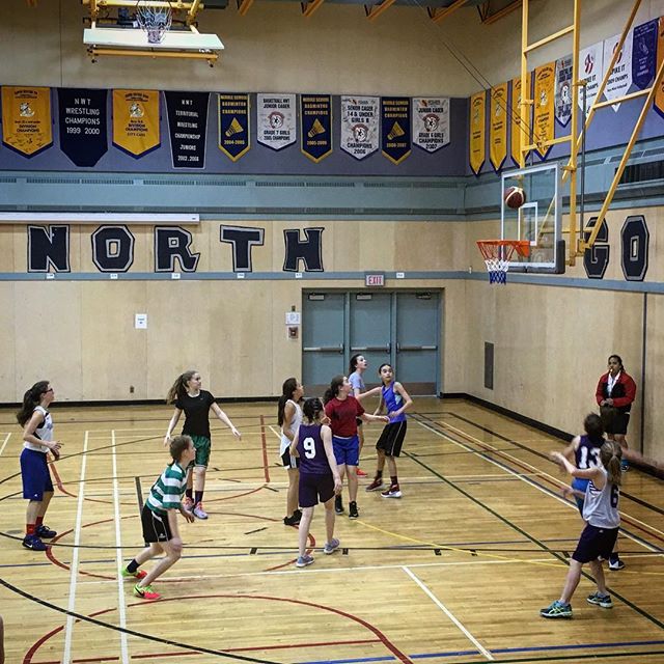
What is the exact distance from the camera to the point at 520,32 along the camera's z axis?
20.3 m

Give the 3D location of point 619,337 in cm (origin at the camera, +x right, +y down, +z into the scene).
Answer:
(489, 10, 1597)

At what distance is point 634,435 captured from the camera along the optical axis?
15516 mm

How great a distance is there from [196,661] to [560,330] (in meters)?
11.9

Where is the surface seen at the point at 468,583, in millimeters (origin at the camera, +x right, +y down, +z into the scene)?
(1444, 2663, 9945)

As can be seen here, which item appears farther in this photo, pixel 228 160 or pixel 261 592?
pixel 228 160

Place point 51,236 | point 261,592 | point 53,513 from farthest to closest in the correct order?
point 51,236 > point 53,513 > point 261,592

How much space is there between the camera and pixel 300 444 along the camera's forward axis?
10.4 m

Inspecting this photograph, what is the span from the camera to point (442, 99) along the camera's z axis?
902 inches

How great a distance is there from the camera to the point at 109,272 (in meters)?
21.9

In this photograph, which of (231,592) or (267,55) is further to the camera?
(267,55)

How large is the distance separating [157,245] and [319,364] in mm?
4870

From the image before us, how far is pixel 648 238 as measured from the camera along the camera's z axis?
1523 cm

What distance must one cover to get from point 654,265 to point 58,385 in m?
13.6

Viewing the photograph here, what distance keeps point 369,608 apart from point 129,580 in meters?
2.62

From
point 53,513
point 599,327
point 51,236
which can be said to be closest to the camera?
point 53,513

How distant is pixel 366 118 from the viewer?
891 inches

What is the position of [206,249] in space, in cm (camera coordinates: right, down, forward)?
(-296, -195, 2225)

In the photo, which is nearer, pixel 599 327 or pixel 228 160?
pixel 599 327

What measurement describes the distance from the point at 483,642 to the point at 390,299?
15.4 metres

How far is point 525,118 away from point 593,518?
905 cm

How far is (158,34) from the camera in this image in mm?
17188

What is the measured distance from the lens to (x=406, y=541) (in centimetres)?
1141
